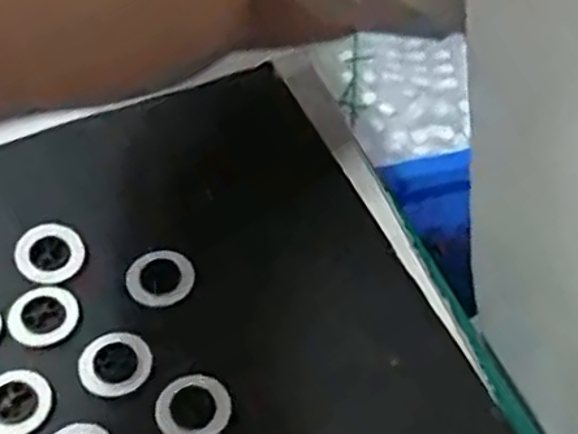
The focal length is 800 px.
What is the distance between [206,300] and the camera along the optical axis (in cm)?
33.7

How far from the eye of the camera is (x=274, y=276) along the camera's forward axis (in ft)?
1.121

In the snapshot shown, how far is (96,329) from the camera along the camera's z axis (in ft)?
1.067

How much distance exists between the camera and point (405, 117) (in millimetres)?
916

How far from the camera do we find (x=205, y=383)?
1.008 ft

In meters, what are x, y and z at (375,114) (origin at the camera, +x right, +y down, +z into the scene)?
(0.098, -0.115, 0.916)

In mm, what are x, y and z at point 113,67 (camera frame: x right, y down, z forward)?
(-64, -54, 299)

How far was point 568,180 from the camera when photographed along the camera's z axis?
0.989 feet

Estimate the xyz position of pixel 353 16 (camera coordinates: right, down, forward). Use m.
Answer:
(0.028, -0.087, 0.358)

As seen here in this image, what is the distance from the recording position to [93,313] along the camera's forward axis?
33.2cm

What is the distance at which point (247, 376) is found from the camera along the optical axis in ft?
1.034

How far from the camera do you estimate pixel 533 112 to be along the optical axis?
300 millimetres
